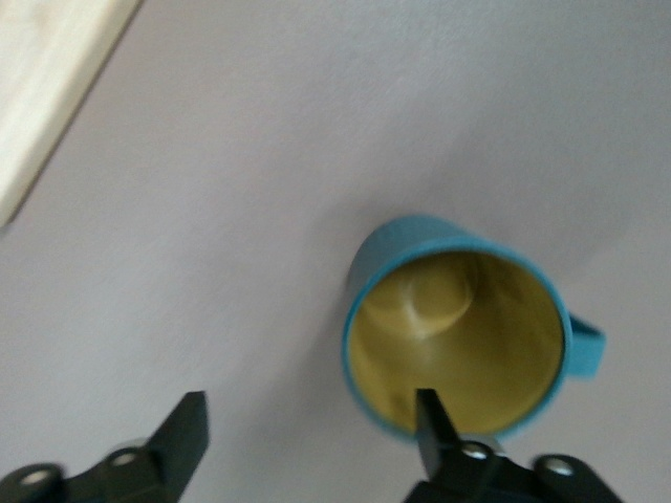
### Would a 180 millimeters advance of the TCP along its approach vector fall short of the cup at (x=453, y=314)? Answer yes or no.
No.

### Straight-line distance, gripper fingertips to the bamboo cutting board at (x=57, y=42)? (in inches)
About 8.4 inches.

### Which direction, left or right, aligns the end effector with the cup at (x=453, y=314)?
The cup at (x=453, y=314)? right.

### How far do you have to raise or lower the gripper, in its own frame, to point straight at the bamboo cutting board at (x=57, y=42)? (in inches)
The gripper should go 6.3 inches up.

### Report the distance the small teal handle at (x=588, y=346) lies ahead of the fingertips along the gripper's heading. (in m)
About 0.011 meters, forward only.

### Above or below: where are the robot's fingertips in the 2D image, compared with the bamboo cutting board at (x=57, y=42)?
In the 2D image, the robot's fingertips are below the bamboo cutting board at (x=57, y=42).

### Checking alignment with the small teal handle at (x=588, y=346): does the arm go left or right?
That's right.

